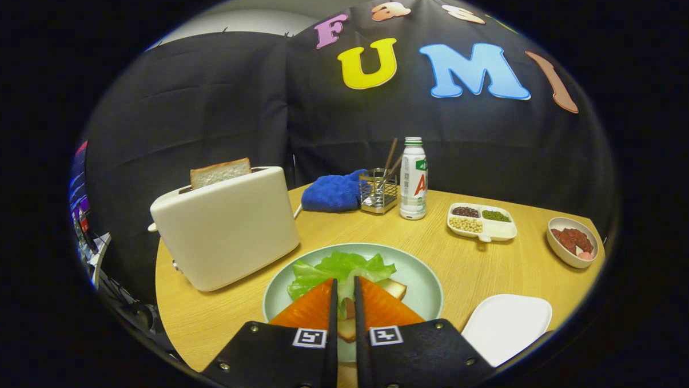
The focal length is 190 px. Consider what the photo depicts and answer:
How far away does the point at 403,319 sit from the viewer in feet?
0.237

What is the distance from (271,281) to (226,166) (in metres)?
0.223

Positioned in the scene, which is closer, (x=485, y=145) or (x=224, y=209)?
(x=224, y=209)

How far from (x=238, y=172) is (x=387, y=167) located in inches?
14.28

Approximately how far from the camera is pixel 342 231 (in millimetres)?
389

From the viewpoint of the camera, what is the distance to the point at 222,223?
20.8 centimetres

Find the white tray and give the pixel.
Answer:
[509, 324]

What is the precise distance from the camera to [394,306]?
0.087 meters

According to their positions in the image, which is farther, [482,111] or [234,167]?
[482,111]

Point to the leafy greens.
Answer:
(340, 267)

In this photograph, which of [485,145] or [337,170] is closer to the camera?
[485,145]

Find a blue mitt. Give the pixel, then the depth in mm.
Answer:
[333,193], 486 mm

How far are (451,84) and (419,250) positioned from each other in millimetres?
594

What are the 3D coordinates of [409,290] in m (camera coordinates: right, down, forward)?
(0.081, 0.134, 0.191)

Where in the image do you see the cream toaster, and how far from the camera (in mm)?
(226, 227), 212 mm

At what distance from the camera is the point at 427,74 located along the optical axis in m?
0.478

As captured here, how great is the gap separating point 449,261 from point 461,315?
4.62 inches

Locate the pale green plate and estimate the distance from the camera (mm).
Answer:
(426, 284), 187 mm

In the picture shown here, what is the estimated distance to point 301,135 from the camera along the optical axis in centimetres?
98.9

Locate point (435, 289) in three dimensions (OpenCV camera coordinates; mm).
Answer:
(104, 123, 169)

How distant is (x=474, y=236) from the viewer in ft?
0.942

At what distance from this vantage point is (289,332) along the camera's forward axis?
0.056m

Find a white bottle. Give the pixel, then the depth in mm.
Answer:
(413, 178), 378 mm
